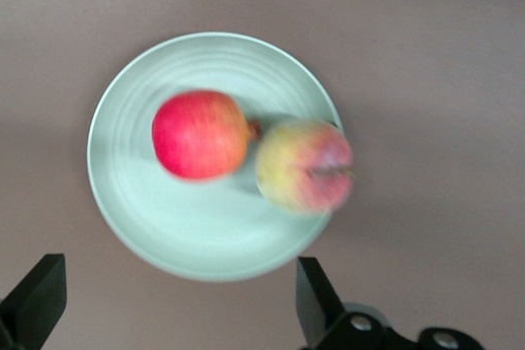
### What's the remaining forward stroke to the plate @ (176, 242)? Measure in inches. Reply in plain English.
In the pointing direction, the distance still to close between the jaws and the plate @ (176, 242) is 8.1 inches.

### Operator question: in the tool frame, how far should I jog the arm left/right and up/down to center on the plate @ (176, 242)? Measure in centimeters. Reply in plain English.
To center the plate @ (176, 242) on the tool axis, the gripper moves 2.0 centimeters to the left and 8.1 centimeters down.

